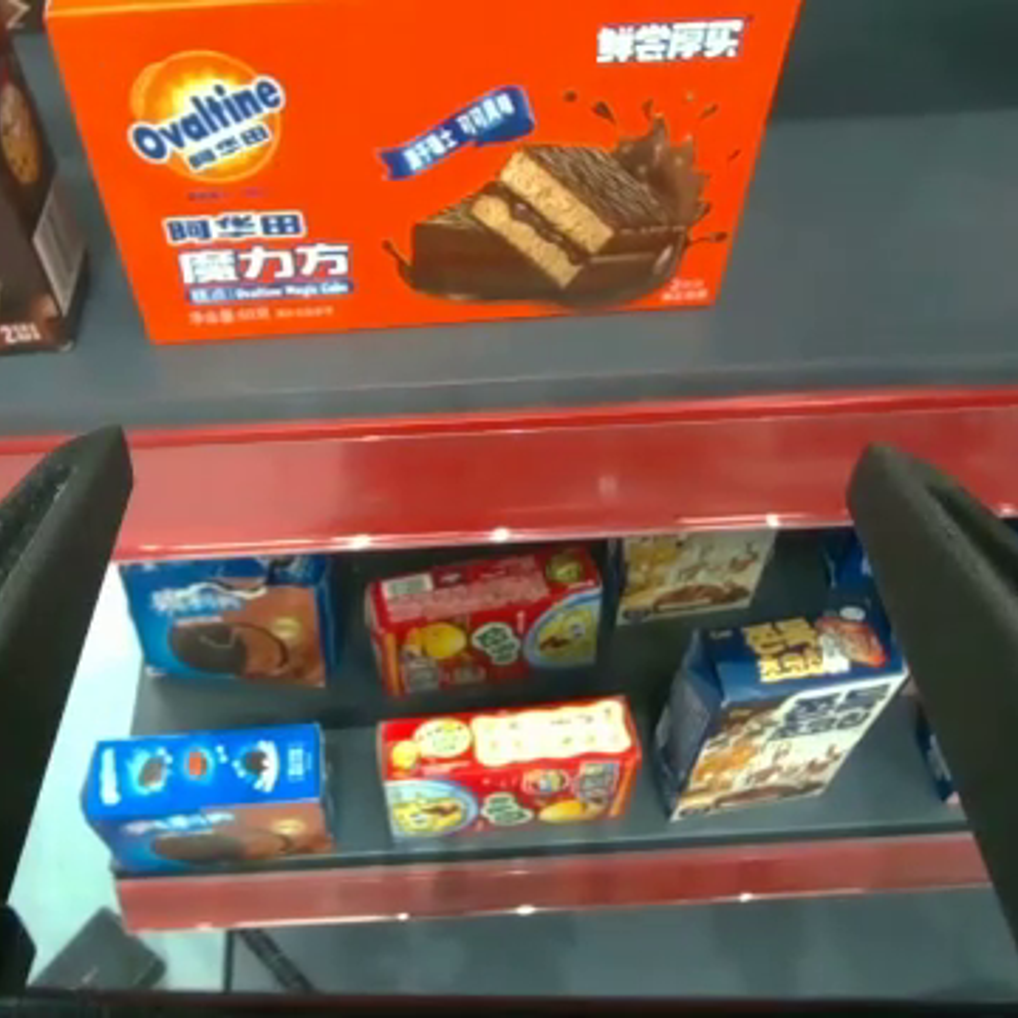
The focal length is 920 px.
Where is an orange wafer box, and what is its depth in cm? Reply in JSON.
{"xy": [417, 156], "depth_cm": 22.5}
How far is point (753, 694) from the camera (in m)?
0.46
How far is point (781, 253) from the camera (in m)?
0.28
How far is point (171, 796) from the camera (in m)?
0.50
